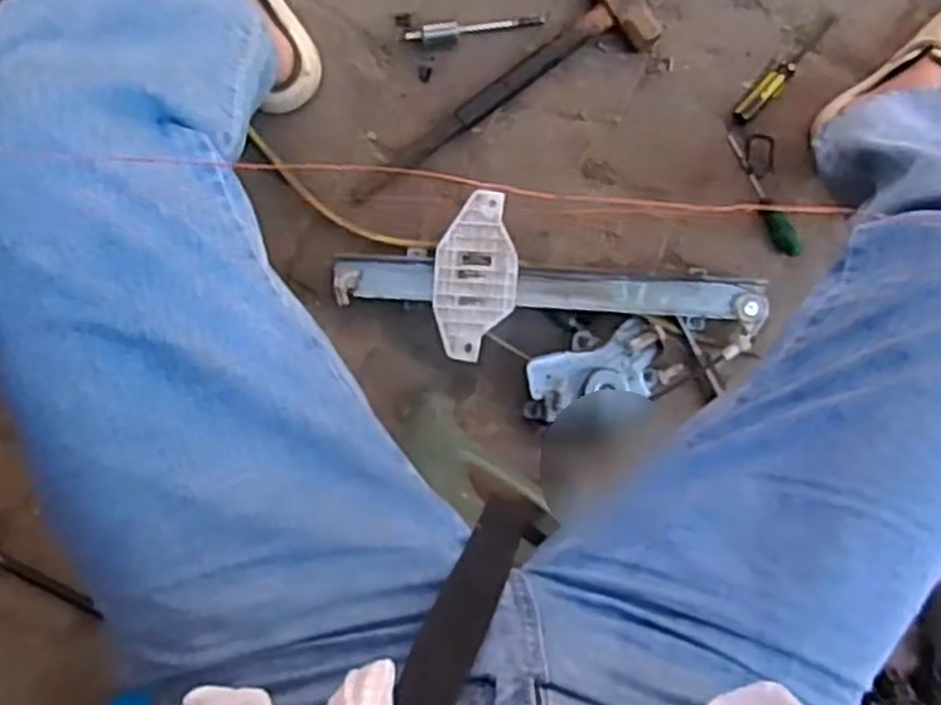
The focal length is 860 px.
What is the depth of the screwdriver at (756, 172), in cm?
93.4
